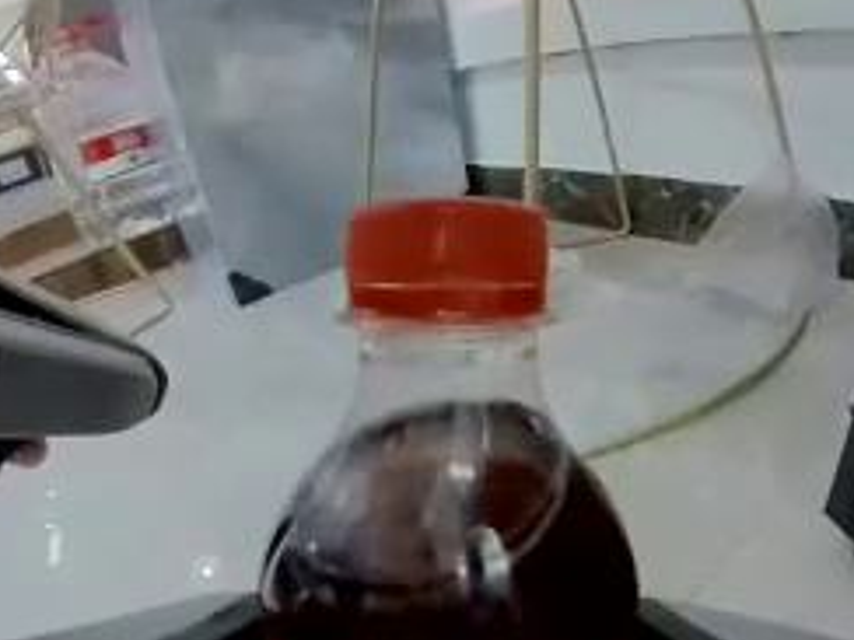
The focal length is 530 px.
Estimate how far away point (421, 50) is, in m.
0.905
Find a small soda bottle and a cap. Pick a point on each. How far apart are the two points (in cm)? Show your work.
Small soda bottle: pixel (446, 575), depth ≈ 7.5 cm
Cap: pixel (421, 257), depth ≈ 8.3 cm
Difference across the image ≈ 4.8 cm
Depth difference = 8.3 - 7.5 = 0.8 cm
Total distance = sqrt(difference across the image^2 + depth difference^2) = sqrt(4.8^2 + 0.8^2) = 4.9 cm
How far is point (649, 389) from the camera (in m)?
0.455
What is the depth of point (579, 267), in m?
0.631
